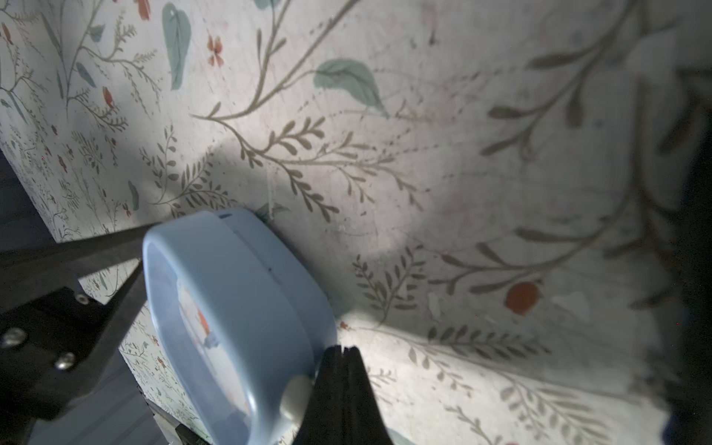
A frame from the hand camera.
Q: Checking: how far is the clock near (239, 309) from the spot at pixel (52, 305)?
1) 10.1 cm
2) 20.4 cm
3) 5.1 cm
4) 40.9 cm
A: 1
Q: How far back from the lens is the clock near (239, 309)?
1) 8.5 cm
2) 3.9 cm
A: 1
Q: In terms of distance from the camera, does the spot at pixel (494, 312) exceed the spot at pixel (52, 305)?
1) No
2) Yes
A: 1
Q: The spot at pixel (275, 29) — depth?
1) 43.6 cm
2) 8.5 cm
3) 14.6 cm
4) 25.3 cm
A: 2
Q: Can you tell how far the spot at pixel (323, 297) is from the camera?
1) 6.6 cm
2) 10.4 cm
A: 2
Q: I want to know how far the spot at pixel (218, 264) is from the camera.
1) 3.4 cm
2) 9.1 cm
3) 5.6 cm
A: 2
Q: Need depth of the spot at pixel (336, 404) from the camera.
1) 3.6 cm
2) 6.6 cm
A: 2
